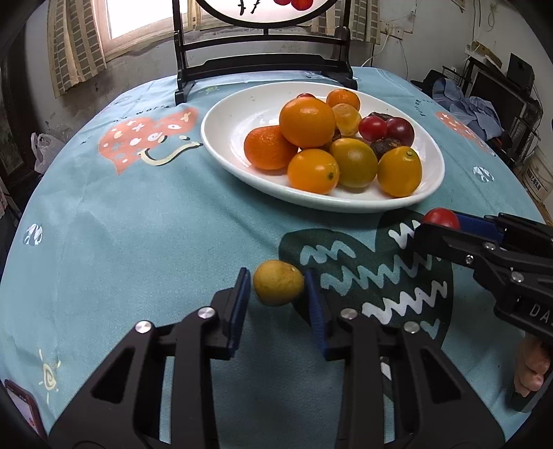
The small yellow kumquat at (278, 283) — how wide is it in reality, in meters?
0.027 meters.

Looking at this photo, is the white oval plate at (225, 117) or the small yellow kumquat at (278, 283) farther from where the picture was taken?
The white oval plate.

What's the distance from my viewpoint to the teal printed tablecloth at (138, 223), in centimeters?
14.5 centimeters.

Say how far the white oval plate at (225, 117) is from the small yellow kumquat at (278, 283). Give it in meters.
0.196 meters.

